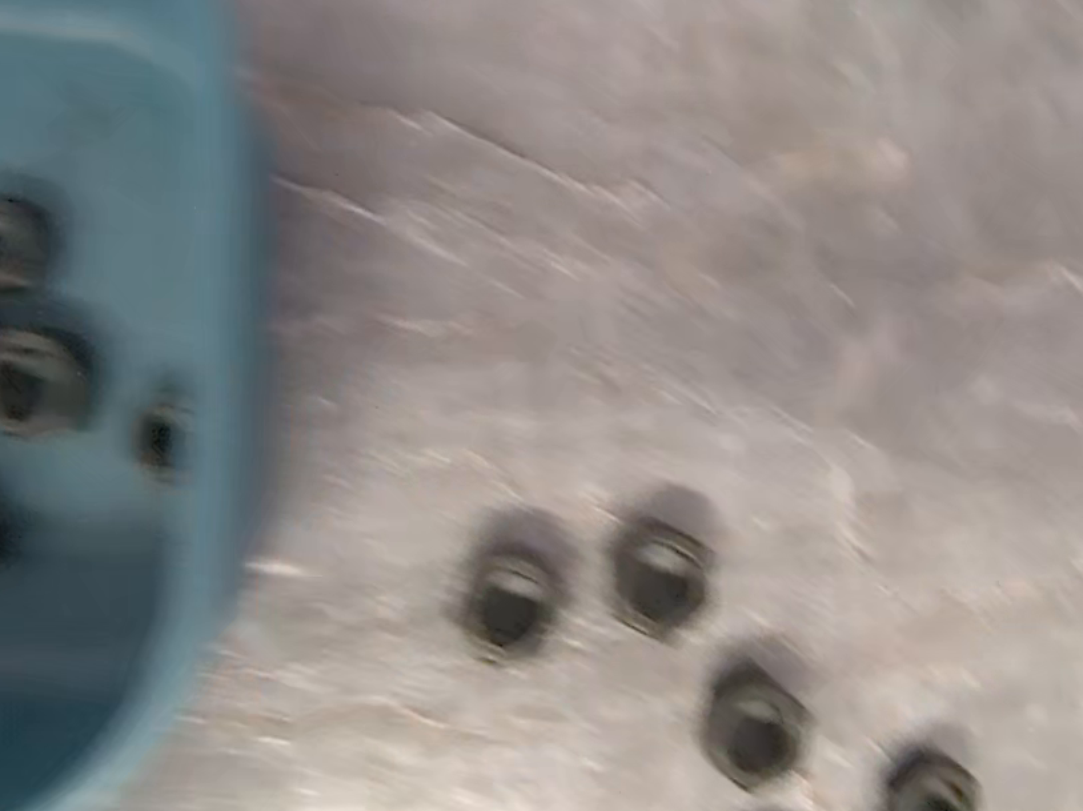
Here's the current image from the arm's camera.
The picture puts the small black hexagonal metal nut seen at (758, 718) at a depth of 21 centimetres.
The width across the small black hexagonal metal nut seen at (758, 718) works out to 3 centimetres.
